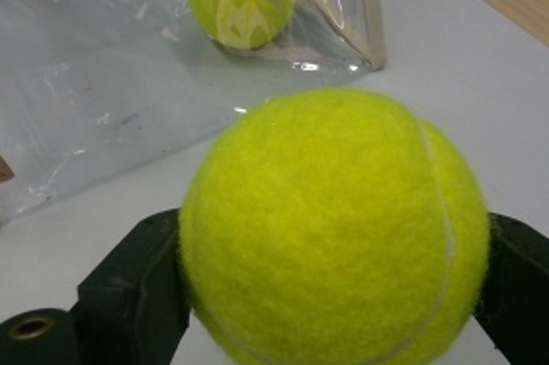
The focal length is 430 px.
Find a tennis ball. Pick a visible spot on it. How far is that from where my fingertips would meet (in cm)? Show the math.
Where the fingertips would meet: at (325, 237), depth ≈ 11.2 cm
Tennis ball: at (243, 6), depth ≈ 23.9 cm
Ahead = object depth − fingertip depth = 23.9 − 11.2 = 12.7 cm
Right of the fingertips ≈ -3.7 cm
Down from the fingertips ≈ -12.3 cm
Distance = √(ahead² + right² + down²) = √(12.7² + (-3.7)² + (-12.3)²) = 18.1 cm
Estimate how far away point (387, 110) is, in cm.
6.1
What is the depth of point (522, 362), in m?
0.075
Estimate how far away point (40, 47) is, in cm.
27.8
